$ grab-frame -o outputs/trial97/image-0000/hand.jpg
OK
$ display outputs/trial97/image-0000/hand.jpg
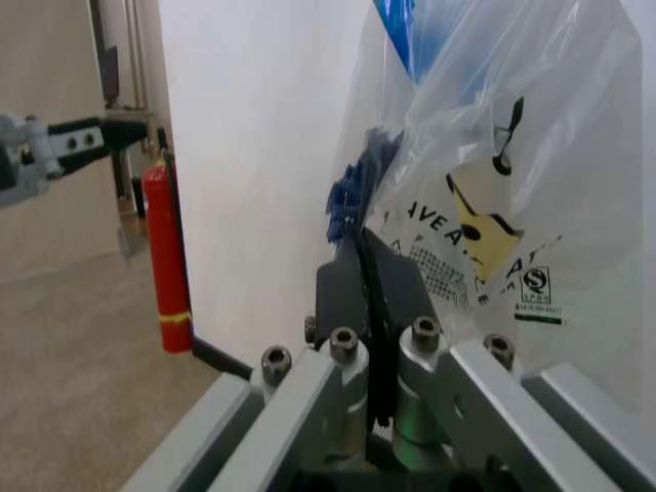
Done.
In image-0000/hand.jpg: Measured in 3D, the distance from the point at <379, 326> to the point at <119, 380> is 40.7 in.
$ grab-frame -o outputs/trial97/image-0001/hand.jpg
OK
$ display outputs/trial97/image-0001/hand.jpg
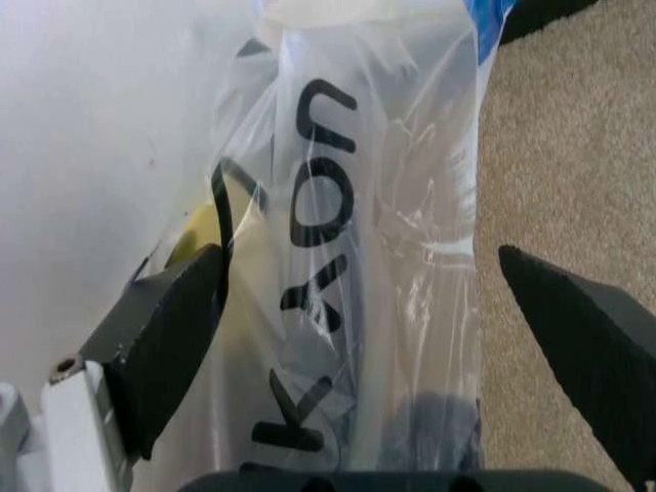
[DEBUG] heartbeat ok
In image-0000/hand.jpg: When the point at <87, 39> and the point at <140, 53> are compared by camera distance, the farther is the point at <140, 53>.
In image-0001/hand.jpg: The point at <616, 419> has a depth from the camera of 3.1 in.
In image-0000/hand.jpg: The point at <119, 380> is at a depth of 36.1 in.
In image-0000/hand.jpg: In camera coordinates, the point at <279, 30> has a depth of 24.3 in.
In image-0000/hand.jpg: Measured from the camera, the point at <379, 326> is 4.0 in away.
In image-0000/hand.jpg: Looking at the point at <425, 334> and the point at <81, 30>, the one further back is the point at <81, 30>.
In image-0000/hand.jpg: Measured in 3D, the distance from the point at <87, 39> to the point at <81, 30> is 1.5 in.
